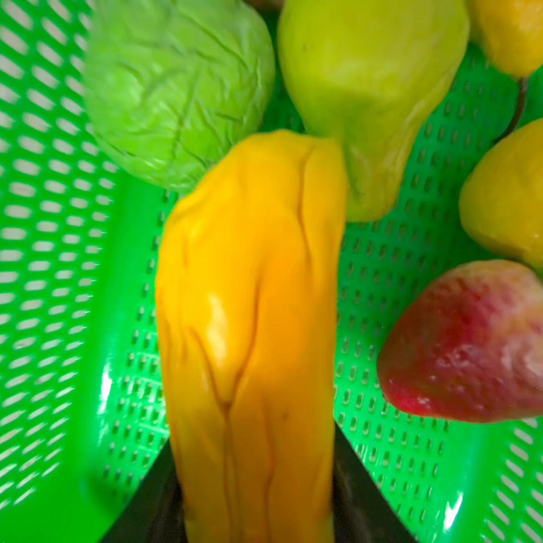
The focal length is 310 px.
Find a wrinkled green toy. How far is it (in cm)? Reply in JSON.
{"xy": [176, 90], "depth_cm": 8.8}
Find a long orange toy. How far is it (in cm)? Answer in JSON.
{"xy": [247, 305], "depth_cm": 5.2}
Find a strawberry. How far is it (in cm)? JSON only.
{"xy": [487, 342], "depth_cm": 10.5}
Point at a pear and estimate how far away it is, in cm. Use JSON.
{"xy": [365, 85], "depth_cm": 9.3}
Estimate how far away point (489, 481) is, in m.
0.144
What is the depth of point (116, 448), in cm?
16.1
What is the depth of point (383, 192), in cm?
12.3
